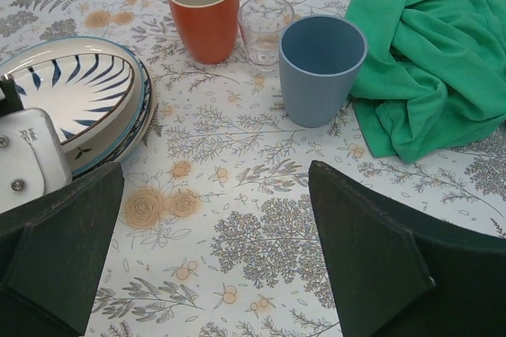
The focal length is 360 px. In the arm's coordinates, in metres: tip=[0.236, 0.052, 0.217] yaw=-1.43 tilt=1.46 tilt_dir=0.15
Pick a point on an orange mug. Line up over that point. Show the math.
Orange mug: pixel (202, 7)
Where the gripper would land: (242, 270)
Offset right in the image: about -0.027 m
Offset up in the image: about 0.236 m
Image right, in the arm's axes = (cos(yaw), sin(yaw)) = (cos(-1.43), sin(-1.43)) = (0.140, -0.990)
Image up, in the arm's axes = (-sin(yaw), cos(yaw)) = (0.990, 0.140)
Move = offset right * image right + offset up * image up = -0.027 * (0.140, -0.990) + 0.236 * (0.990, 0.140) = (0.230, 0.060) m
Goal = tip + move = (0.236, 0.052) + (0.230, 0.060) = (0.466, 0.112) m
Distance to move = sqrt(0.230^2 + 0.060^2) = 0.238 m
Already lined up (within 0.02 m)? 0.238 >= 0.02, so no
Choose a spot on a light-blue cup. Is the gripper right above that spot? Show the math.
Light-blue cup: pixel (321, 67)
Where the gripper would land: (242, 270)
Offset right in the image: about 0.094 m
Offset up in the image: about 0.193 m
Image right, in the arm's axes = (cos(yaw), sin(yaw)) = (cos(-1.43), sin(-1.43)) = (0.140, -0.990)
Image up, in the arm's axes = (-sin(yaw), cos(yaw)) = (0.990, 0.140)
Move = offset right * image right + offset up * image up = 0.094 * (0.140, -0.990) + 0.193 * (0.990, 0.140) = (0.204, -0.066) m
Goal = tip + move = (0.236, 0.052) + (0.204, -0.066) = (0.440, -0.014) m
Distance to move = sqrt(0.204^2 + (-0.066)^2) = 0.214 m
Lined up (within 0.02 m)? 0.214 >= 0.02, so no
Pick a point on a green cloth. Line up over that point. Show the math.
Green cloth: pixel (434, 58)
Where the gripper would land: (242, 270)
Offset right in the image: about 0.193 m
Offset up in the image: about 0.172 m
Image right, in the arm's axes = (cos(yaw), sin(yaw)) = (cos(-1.43), sin(-1.43)) = (0.140, -0.990)
Image up, in the arm's axes = (-sin(yaw), cos(yaw)) = (0.990, 0.140)
Move = offset right * image right + offset up * image up = 0.193 * (0.140, -0.990) + 0.172 * (0.990, 0.140) = (0.197, -0.167) m
Goal = tip + move = (0.236, 0.052) + (0.197, -0.167) = (0.433, -0.115) m
Distance to move = sqrt(0.197^2 + (-0.167)^2) = 0.258 m
Already lined up (within 0.02 m)? 0.258 >= 0.02, so no
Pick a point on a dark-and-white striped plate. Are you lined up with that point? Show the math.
Dark-and-white striped plate: pixel (78, 85)
Where the gripper would land: (242, 270)
Offset right in the image: about -0.182 m
Offset up in the image: about 0.198 m
Image right, in the arm's axes = (cos(yaw), sin(yaw)) = (cos(-1.43), sin(-1.43)) = (0.140, -0.990)
Image up, in the arm's axes = (-sin(yaw), cos(yaw)) = (0.990, 0.140)
Move = offset right * image right + offset up * image up = -0.182 * (0.140, -0.990) + 0.198 * (0.990, 0.140) = (0.171, 0.208) m
Goal = tip + move = (0.236, 0.052) + (0.171, 0.208) = (0.407, 0.260) m
Distance to move = sqrt(0.171^2 + 0.208^2) = 0.269 m
Lined up (within 0.02 m)? 0.269 >= 0.02, so no
